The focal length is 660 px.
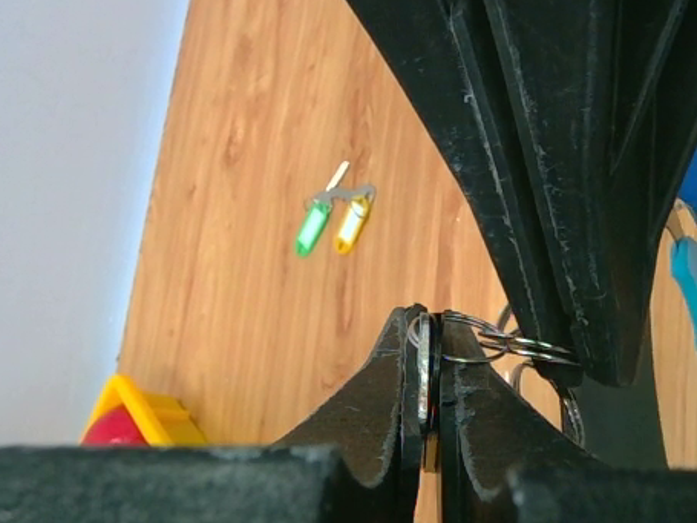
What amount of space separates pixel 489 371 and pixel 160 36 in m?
0.83

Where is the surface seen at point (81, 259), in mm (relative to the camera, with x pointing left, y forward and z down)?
(285, 760, -2)

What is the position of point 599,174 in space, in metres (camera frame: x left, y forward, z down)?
(-0.037, 0.094, -0.013)

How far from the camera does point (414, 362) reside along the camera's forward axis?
11.1cm

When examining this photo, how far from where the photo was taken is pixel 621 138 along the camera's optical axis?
9.9 centimetres

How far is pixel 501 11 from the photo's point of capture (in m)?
0.09

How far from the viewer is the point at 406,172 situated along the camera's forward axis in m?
0.50

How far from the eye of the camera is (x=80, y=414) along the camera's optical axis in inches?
29.35

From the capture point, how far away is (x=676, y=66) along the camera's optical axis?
4.57 inches

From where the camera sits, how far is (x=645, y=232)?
114 mm

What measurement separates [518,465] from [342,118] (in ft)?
1.71

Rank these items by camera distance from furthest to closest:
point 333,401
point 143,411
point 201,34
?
point 201,34
point 143,411
point 333,401

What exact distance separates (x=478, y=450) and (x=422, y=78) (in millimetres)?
56

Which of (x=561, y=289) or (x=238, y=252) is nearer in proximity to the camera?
(x=561, y=289)

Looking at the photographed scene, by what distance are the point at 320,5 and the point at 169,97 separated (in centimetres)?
28.8

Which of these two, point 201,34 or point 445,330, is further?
point 201,34

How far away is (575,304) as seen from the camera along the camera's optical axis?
0.346ft
